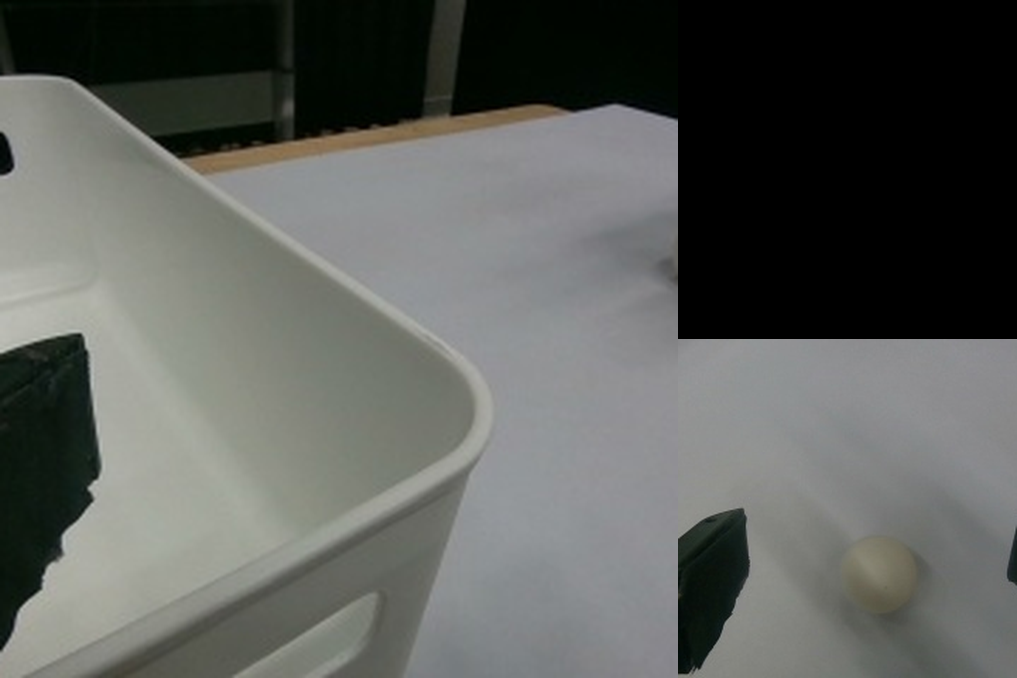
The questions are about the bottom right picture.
the small cream ball located at (x=878, y=573) - width ... 3.8 cm
the small cream ball located at (x=878, y=573) camera distance ... 14.5 cm
